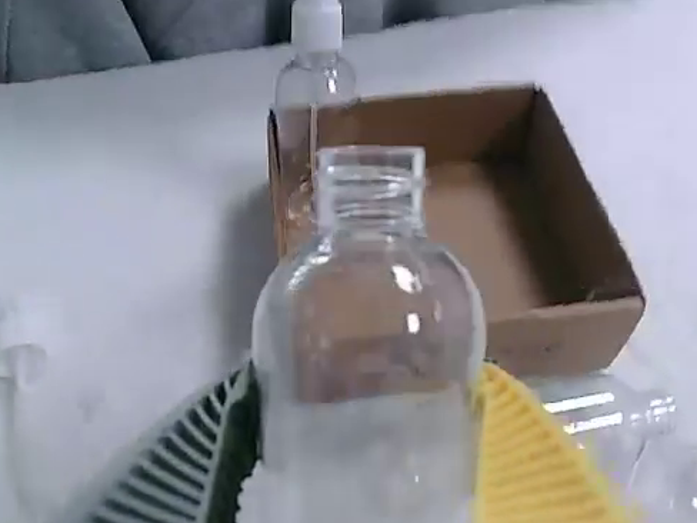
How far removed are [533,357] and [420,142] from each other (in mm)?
148

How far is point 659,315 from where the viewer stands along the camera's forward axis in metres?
0.340

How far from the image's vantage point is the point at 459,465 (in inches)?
5.20

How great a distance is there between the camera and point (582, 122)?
438mm

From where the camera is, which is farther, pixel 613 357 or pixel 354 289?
pixel 613 357

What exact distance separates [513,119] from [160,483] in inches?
12.87

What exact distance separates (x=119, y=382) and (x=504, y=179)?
0.827ft

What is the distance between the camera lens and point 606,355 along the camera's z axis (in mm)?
307

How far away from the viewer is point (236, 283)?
1.160ft

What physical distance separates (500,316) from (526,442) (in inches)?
6.50

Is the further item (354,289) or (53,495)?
(53,495)

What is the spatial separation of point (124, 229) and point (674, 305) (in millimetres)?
308

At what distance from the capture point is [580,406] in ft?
1.009

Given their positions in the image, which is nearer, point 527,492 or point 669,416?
point 527,492

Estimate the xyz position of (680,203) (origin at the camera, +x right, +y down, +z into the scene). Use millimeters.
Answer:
(199, -35, 391)

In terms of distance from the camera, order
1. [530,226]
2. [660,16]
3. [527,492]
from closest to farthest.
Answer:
[527,492], [530,226], [660,16]

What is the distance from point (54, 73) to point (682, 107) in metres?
0.447

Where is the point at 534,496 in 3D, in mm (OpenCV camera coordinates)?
(31, 39, 108)

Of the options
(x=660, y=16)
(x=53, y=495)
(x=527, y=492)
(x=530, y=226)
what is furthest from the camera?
(x=660, y=16)

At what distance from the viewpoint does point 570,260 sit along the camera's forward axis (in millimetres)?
342

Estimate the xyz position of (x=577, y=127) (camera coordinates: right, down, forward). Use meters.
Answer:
(0.154, -0.090, 0.434)

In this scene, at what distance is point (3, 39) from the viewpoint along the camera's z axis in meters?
0.450

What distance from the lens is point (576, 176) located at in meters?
0.330
